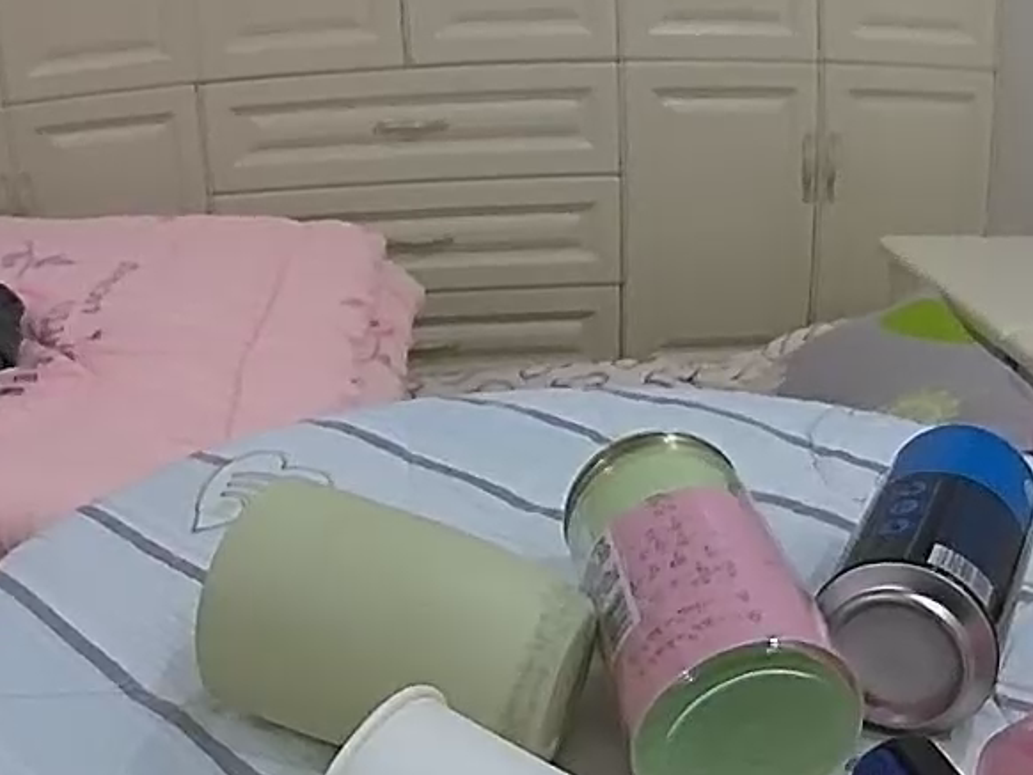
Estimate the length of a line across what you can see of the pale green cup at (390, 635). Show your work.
Actual span ≈ 10.8 cm
Endpoints: (207, 574), (574, 696)
Span in the image = √((574 - 207)² + (696 - 574)²) = 387 px
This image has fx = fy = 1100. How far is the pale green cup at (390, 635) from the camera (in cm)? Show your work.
Depth = focal length × actual span / span in the image = 1100 × 10.8 / 387 = 30.7 cm
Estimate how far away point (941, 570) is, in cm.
28.6
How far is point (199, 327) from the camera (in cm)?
118.0
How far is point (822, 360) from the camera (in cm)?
133.3
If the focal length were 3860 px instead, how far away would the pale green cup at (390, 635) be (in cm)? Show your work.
Depth = focal length × actual span / span in the image = 3860 × 10.8 / 387 = 107.7 cm
